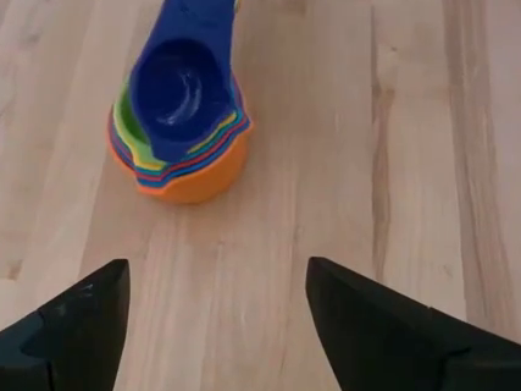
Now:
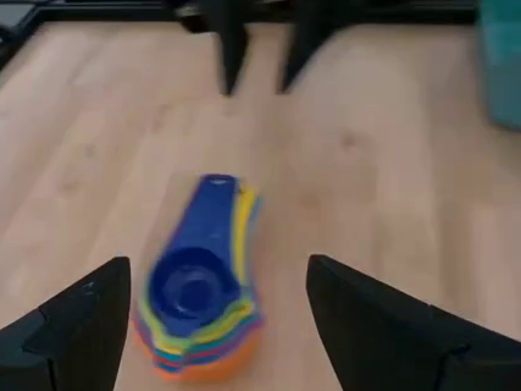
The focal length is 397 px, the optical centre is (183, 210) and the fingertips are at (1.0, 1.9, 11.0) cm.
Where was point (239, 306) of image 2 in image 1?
[227, 115]
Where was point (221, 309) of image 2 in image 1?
[208, 124]
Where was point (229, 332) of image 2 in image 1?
[218, 141]
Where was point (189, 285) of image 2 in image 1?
[174, 87]
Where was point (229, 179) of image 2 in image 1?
out of view
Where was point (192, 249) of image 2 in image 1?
[179, 42]
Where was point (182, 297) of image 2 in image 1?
[166, 105]
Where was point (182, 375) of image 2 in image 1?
[172, 193]
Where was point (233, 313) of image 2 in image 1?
[221, 123]
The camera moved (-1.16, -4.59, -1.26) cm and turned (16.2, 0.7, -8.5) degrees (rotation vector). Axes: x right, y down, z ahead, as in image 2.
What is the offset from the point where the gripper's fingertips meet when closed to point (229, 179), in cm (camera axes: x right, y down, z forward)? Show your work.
In image 1: out of view, so can't triangulate
Depth by eye ≈ 30.4 cm
Right of the camera = (x - centre x) * depth / focal length = (229 - 183) * 30.4 / 397 = 3.5 cm
Down from the camera = (y - centre y) * depth / focal length = (179 - 210) * 30.4 / 397 = -2.4 cm
Offset = (right, down, depth) - fingertips = (3.5, -2.4, 30.4) - (1.0, 1.9, 11.0) = (2.5, -4.3, 19.4) cm
Is that point where the fingertips would close? no
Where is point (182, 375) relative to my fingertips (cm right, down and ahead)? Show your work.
In image 1: (172, 193)
Lens distortion: small
Corrected for the turn = (172, 193) rotated by (-16.2, -0.7, 8.5) degrees = (161, 305)
Shift in y = 305 - 375 = -70 px
Pixels from centre = 305 - 210 = 95 px
Depth = (focal length * move down - pixels from centre * move ahead) / shift = (397 * (-4.59) - 95 * (-1.26)) / (-70) = (-1822.23 - (-119.7)) / (-70) = -1702.53 / (-70) = 24.3 cm
Right of the camera = (x - centre x) * depth / focal length = (182 - 183) * 24.3 / 397 = -0.1 cm
Down from the camera = (y - centre y) * depth / focal length = (375 - 210) * 24.3 / 397 = 10.1 cm
Offset = (right, down, depth) - fingertips = (-0.1, 10.1, 24.3) - (1.0, 1.9, 11.0) = (-1.1, 8.2, 13.3) cm
Is that point where the fingertips would close? no
